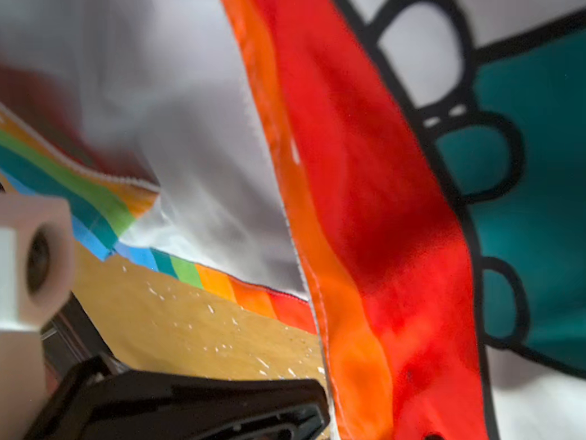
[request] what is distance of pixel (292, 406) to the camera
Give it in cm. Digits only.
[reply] 13.3
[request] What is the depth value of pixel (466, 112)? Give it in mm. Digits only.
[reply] 81
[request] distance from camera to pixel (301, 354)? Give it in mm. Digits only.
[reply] 238
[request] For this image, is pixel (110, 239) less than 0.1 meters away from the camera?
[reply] No
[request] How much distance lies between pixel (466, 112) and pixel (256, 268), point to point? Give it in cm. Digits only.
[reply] 16.2
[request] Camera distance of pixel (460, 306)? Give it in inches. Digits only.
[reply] 4.0
